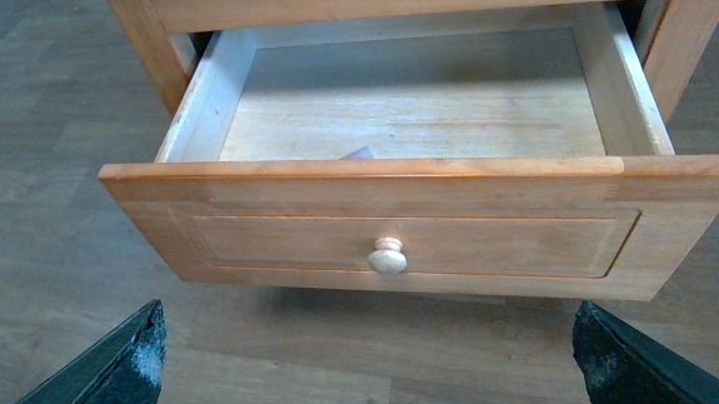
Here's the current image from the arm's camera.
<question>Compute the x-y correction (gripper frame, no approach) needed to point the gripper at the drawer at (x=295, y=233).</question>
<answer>2.5 cm to the left, 11.9 cm down.</answer>
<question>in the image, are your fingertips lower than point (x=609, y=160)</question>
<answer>Yes.</answer>
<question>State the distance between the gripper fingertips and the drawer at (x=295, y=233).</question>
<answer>24.0 cm.</answer>
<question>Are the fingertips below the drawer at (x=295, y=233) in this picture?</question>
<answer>Yes.</answer>
